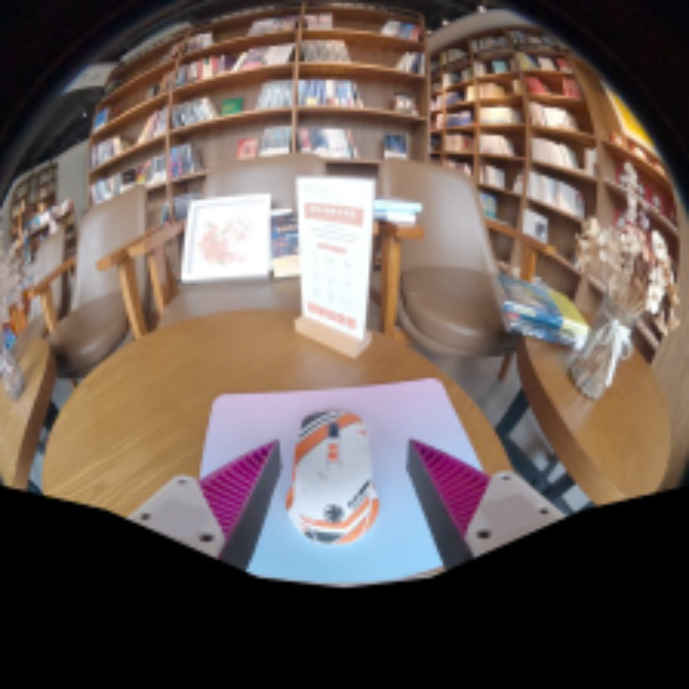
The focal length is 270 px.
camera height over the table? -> 8.8in
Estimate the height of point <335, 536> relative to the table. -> 0.9in
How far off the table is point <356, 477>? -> 1.5in
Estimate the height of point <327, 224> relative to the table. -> 6.1in
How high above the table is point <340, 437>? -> 1.3in
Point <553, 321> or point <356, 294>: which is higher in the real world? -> point <356, 294>
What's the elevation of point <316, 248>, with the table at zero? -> 4.8in
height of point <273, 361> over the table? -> 0.0in
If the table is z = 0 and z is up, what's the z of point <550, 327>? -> 0.9in
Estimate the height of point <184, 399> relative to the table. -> 0.0in
